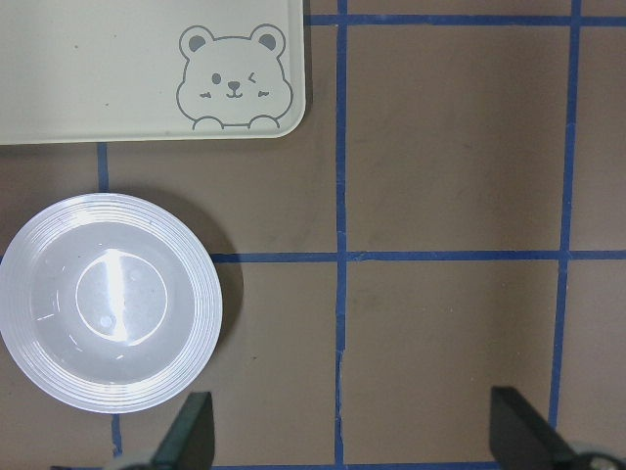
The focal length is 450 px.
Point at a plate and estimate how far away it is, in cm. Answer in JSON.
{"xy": [111, 294], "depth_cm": 47.3}
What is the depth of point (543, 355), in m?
0.498
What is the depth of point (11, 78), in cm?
44.7
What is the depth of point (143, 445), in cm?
50.4
